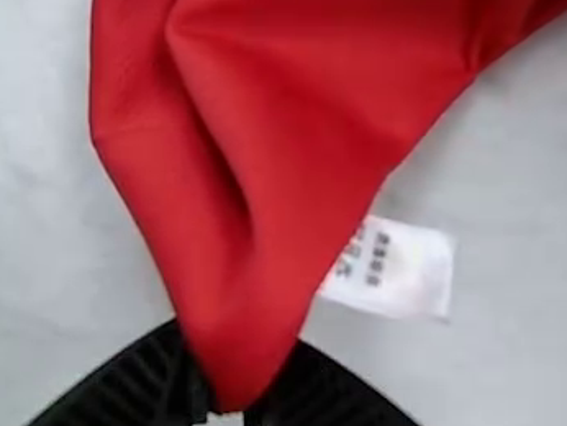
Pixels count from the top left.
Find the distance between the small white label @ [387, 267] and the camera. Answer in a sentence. Looking through the camera, the small white label @ [387, 267] is about 153mm away.
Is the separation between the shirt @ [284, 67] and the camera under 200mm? Yes
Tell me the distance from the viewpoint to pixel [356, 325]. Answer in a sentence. Pixel [356, 325] appears at a camera distance of 160mm.
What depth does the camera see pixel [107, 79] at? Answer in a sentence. From the look of it, pixel [107, 79] is 150mm from the camera.
